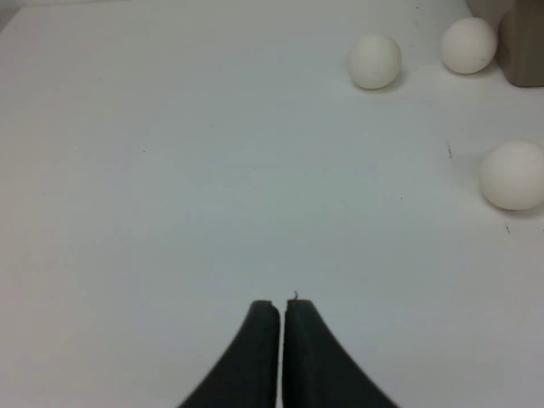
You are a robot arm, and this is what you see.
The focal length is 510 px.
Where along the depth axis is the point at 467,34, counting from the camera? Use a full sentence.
The point at 467,34 sits 36.9 cm from the camera.
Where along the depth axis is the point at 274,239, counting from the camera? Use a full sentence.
The point at 274,239 sits 28.2 cm from the camera.
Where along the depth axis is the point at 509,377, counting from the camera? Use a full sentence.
The point at 509,377 sits 22.4 cm from the camera.
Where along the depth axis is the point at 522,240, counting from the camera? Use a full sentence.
The point at 522,240 sits 27.8 cm from the camera.
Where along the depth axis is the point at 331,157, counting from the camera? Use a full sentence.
The point at 331,157 sits 33.0 cm from the camera.
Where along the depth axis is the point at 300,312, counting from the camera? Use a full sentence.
The point at 300,312 sits 10.8 cm from the camera.
